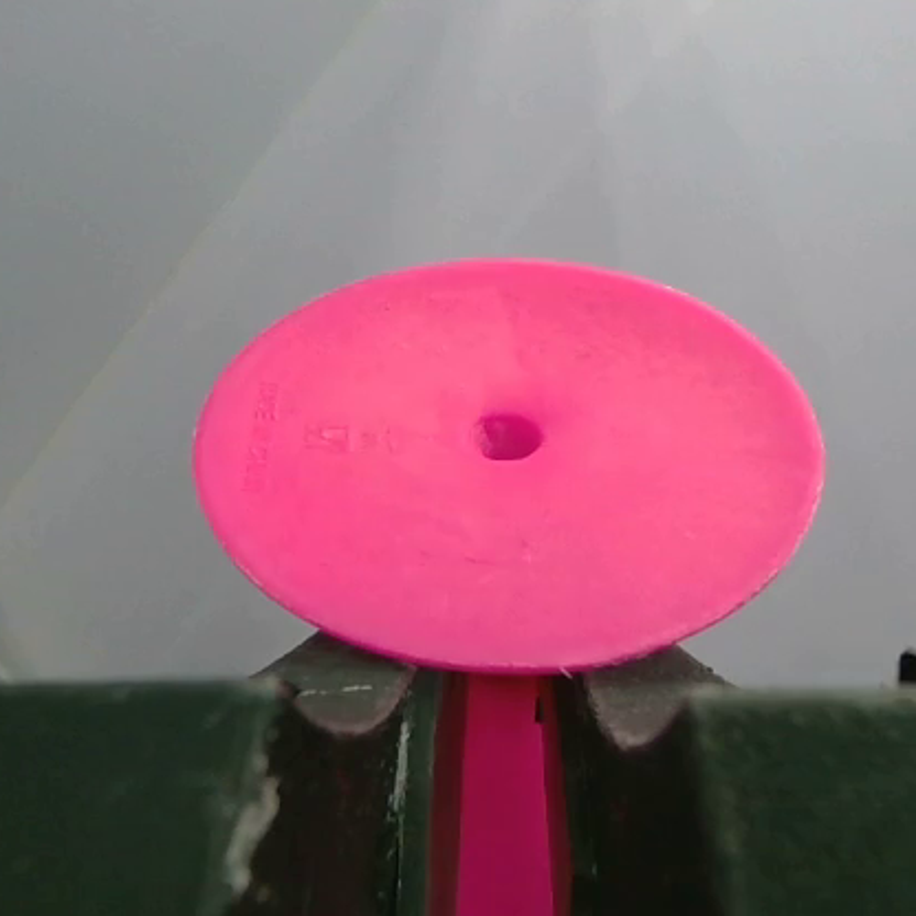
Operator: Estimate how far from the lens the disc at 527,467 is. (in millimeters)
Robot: Approx. 101mm
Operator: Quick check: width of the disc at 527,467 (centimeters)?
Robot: Approx. 7.2cm
